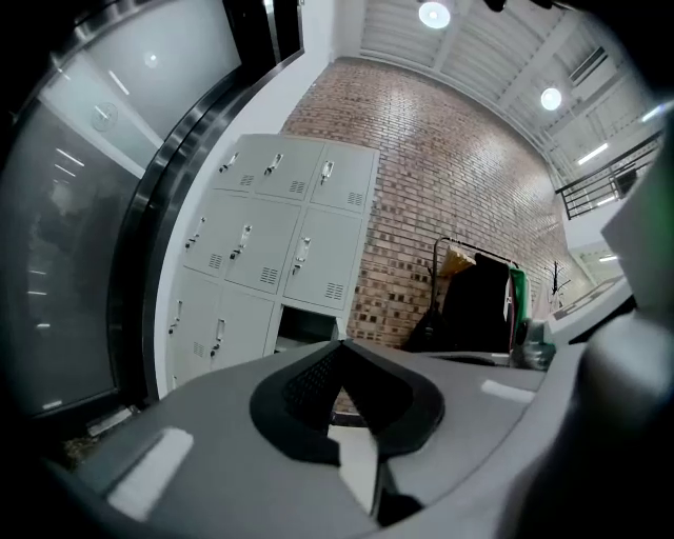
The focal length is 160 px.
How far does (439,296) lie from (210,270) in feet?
4.902

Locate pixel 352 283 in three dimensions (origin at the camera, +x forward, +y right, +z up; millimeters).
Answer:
(666, 60, -69)

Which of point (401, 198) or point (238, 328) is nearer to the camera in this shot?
point (238, 328)

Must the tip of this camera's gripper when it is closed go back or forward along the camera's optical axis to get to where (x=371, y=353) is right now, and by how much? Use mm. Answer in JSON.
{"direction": "back", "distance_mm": 24}

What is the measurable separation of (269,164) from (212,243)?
50.6 centimetres

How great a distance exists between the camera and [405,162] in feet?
4.185

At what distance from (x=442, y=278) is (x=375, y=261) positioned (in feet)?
1.917

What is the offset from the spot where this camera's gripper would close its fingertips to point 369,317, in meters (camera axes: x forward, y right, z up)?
(0.949, 0.207, -0.293)

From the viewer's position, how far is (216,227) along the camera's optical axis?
66.0cm

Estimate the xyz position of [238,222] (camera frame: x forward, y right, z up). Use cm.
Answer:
(67.2, -47.5, 21.5)

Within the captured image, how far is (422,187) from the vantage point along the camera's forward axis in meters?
1.244

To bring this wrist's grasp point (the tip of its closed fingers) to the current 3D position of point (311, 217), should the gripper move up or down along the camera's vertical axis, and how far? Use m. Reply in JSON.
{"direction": "up", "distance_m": 0.281}

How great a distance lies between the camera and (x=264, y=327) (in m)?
0.613

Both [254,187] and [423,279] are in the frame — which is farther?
[423,279]

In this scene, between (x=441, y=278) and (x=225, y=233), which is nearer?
(x=225, y=233)

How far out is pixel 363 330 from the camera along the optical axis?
3.425 feet

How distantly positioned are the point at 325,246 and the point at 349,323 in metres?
0.611

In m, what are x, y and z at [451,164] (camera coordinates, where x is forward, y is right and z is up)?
(1.335, 1.234, 1.123)

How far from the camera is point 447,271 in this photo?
1051 mm

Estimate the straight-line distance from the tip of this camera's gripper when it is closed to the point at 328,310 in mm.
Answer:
549

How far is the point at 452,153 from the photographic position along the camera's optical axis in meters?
1.371

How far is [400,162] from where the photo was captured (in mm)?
1269

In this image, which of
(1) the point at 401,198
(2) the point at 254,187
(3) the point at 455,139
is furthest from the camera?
(3) the point at 455,139

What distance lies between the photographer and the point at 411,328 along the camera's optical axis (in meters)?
1.062

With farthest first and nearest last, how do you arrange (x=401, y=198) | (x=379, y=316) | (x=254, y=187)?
(x=401, y=198), (x=379, y=316), (x=254, y=187)

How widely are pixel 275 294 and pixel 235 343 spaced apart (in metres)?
0.298

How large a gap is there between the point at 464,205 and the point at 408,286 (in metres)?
1.064
